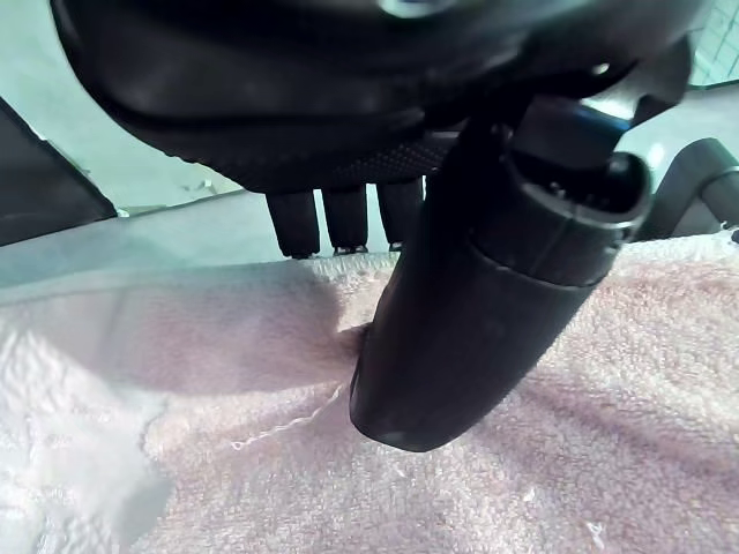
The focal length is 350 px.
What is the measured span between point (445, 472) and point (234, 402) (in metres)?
0.07

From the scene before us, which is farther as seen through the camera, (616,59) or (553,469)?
(553,469)

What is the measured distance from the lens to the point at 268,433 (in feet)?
0.39

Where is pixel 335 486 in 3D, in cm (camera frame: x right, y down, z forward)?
(-1.6, 6.0, 10.8)

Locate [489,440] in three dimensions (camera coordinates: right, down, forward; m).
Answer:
(0.030, 0.043, 0.101)

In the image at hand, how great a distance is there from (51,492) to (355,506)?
4.69 inches

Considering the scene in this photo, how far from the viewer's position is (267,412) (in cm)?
11.9

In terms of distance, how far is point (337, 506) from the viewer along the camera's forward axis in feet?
0.35

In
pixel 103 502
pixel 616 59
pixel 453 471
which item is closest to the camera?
pixel 616 59

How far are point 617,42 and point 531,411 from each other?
0.285 ft

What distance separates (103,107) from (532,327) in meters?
0.08

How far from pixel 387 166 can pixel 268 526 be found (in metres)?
0.11

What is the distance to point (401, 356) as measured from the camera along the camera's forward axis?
71mm

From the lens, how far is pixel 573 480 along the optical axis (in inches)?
3.59

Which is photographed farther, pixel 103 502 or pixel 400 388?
pixel 103 502

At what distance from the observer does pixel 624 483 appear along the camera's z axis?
87mm

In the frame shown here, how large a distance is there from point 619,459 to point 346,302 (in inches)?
3.38

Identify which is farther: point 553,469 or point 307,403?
point 307,403

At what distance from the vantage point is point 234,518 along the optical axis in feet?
0.36

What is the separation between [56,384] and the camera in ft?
0.46

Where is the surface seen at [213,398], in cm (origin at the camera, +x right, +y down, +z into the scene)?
(-6.2, 3.8, 12.4)

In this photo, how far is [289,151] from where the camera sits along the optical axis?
0.06 meters

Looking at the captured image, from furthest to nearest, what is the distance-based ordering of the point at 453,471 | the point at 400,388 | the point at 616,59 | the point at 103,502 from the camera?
the point at 103,502
the point at 453,471
the point at 400,388
the point at 616,59
